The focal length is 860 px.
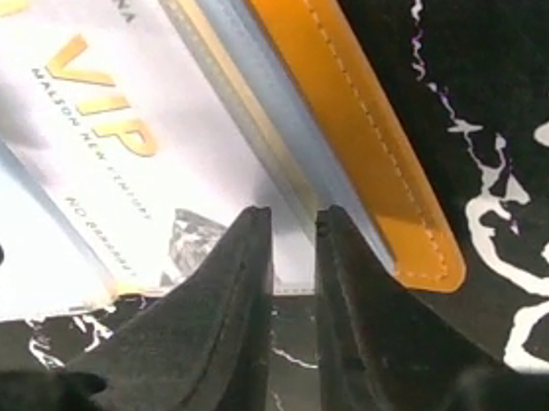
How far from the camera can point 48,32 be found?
140 mm

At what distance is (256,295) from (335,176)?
37 mm

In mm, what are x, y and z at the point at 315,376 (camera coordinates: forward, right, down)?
(214, 10, 41)

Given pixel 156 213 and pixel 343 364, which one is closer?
pixel 343 364

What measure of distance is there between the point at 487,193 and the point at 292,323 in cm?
6.7

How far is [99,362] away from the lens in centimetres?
8.3

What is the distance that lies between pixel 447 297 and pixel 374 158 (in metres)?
0.05

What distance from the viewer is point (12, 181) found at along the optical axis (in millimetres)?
178

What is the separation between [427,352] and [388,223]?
0.07 metres

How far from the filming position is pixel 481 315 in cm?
17.5

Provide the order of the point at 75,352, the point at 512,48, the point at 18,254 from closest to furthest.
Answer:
the point at 512,48, the point at 18,254, the point at 75,352

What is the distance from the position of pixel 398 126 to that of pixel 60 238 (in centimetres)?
8.5

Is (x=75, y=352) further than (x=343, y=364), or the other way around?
(x=75, y=352)

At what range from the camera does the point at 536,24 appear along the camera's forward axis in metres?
0.12

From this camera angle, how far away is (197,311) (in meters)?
0.10

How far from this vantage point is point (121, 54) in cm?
13.8

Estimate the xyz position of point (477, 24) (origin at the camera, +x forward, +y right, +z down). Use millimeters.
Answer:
(123, 30, -27)

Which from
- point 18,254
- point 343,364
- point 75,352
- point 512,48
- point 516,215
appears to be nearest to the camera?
point 343,364

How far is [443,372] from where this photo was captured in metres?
0.08

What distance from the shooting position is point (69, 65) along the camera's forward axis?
5.66 inches

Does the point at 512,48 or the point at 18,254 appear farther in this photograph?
the point at 18,254

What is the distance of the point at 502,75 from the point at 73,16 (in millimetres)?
68

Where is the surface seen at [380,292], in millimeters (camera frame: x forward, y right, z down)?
(103, 13, 10)
